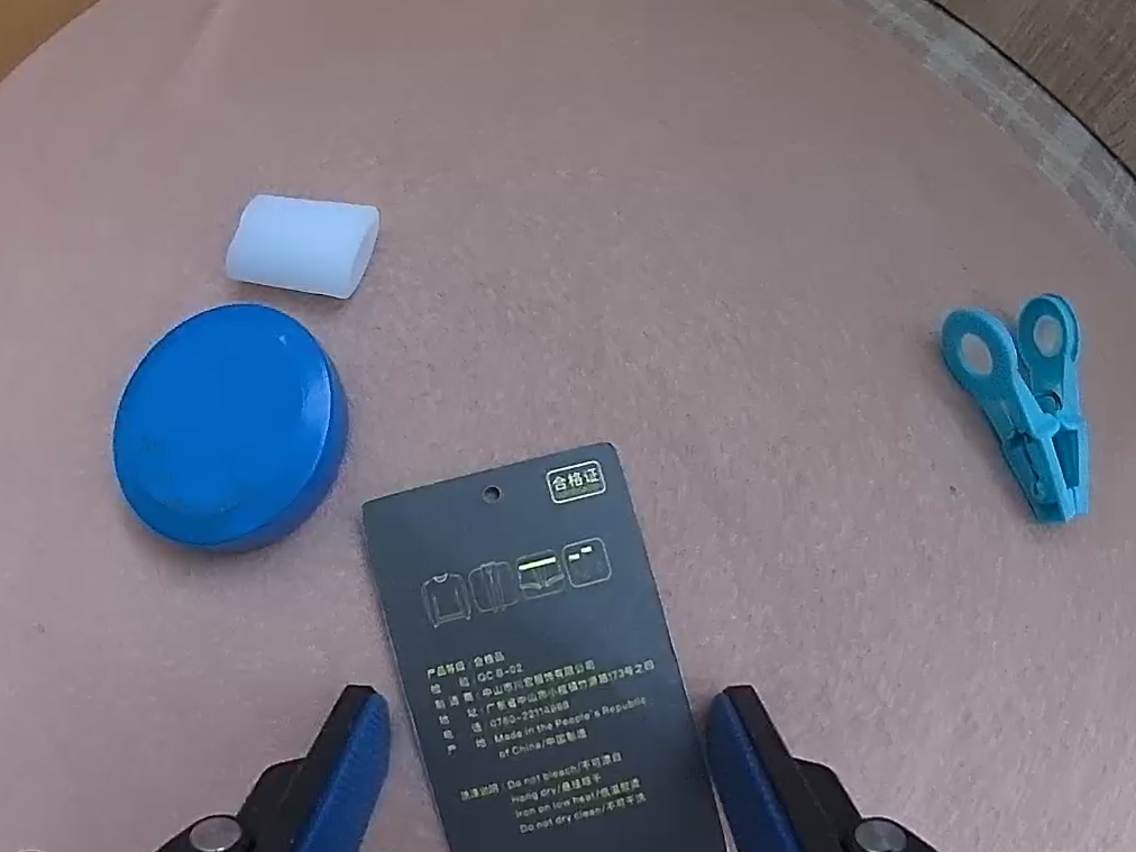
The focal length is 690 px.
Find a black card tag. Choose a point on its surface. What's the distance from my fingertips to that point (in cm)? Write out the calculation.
Where the fingertips would meet: at (551, 713), depth: about 12.9 cm
Black card tag: at (564, 759), depth: about 12.0 cm
Forward = object depth - fingertip depth = 12.0 - 12.9 = -0.9 cm
Right of the fingertips: about 0.2 cm
Down from the fingertips: about 0.6 cm
Distance = sqrt(forward^2 + right^2 + down^2) = sqrt((-0.9)^2 + 0.2^2 + 0.6^2) = 1.1 cm
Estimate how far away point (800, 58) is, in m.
0.155
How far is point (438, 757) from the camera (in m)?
0.121
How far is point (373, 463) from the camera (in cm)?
13.2
